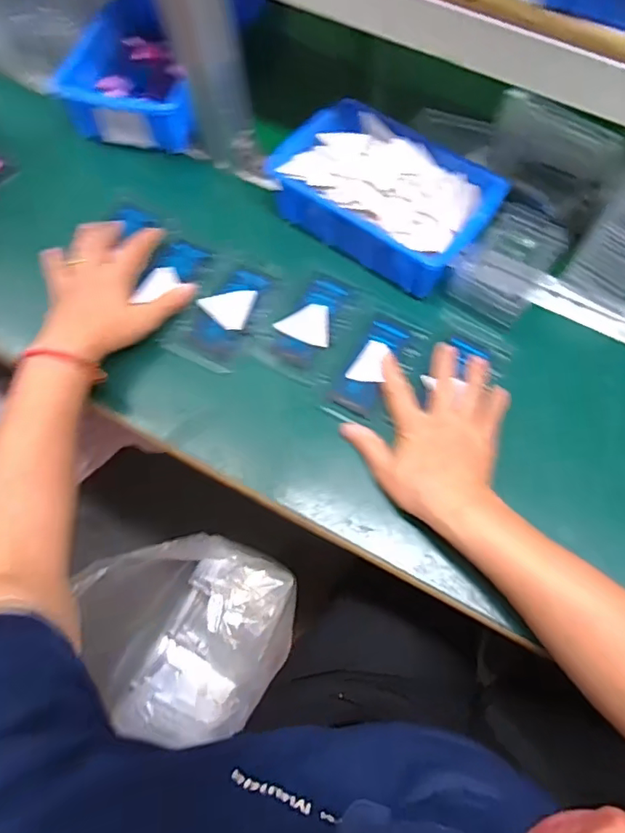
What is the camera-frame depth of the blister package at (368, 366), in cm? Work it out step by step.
Edge pixels: (393, 322), (348, 413)
Physical size parallel to the image plane ≈ 9.5 cm
Size in the image = √((393 − 348)² + (413 − 322)²) = 102 px
Focal length ≈ 530 px
Distance = focal length × physical size / size in the image = 530 × 9.5 / 102 = 49.4 cm
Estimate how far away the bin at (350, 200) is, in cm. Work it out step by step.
Edge pixels: (287, 136), (469, 245)
Physical size parallel to the image plane ≈ 21.5 cm
Size in the image = √((469 − 287)² + (245 − 136)²) = 212 px
Distance = focal length × physical size / size in the image = 530 × 21.5 / 212 = 53.8 cm
